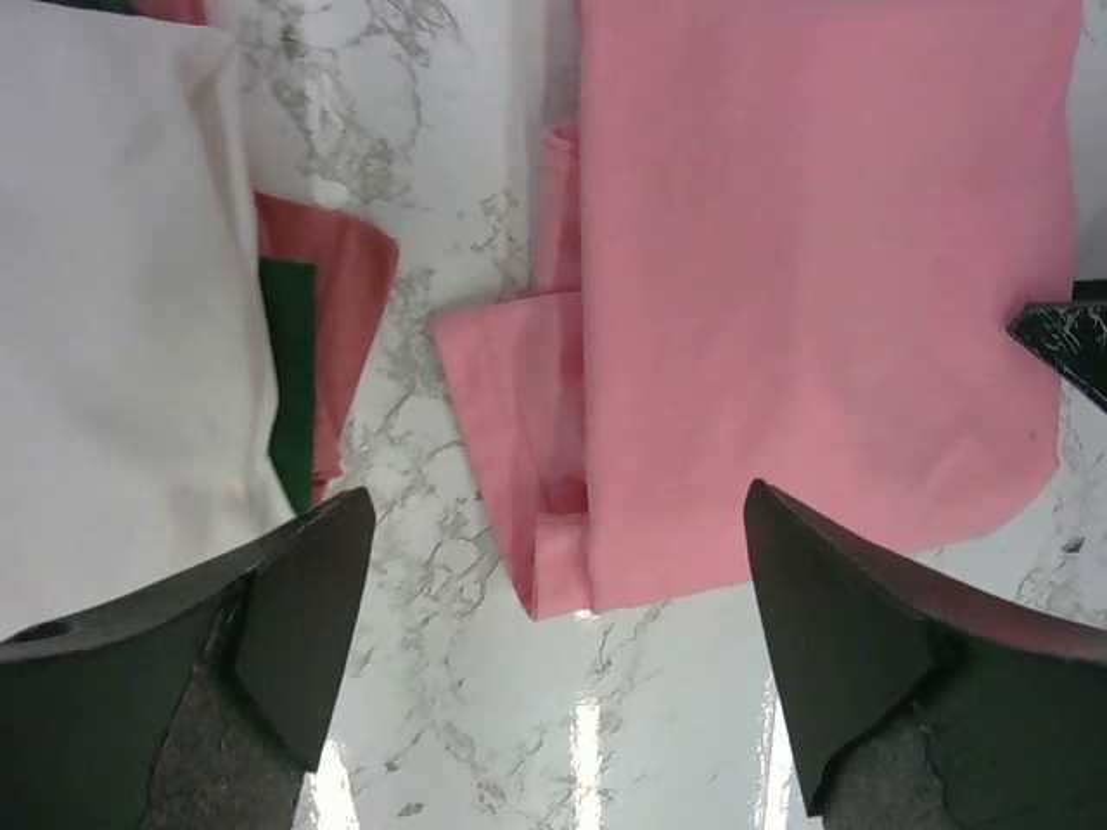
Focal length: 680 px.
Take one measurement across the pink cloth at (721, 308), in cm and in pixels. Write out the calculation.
Real span ≈ 19.4 cm
Opposite edges: (478, 308), (1017, 308)
Span in pixels = 1017 − 478 = 539 px
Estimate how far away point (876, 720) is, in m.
0.087
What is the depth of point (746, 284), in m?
0.221
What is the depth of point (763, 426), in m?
0.232
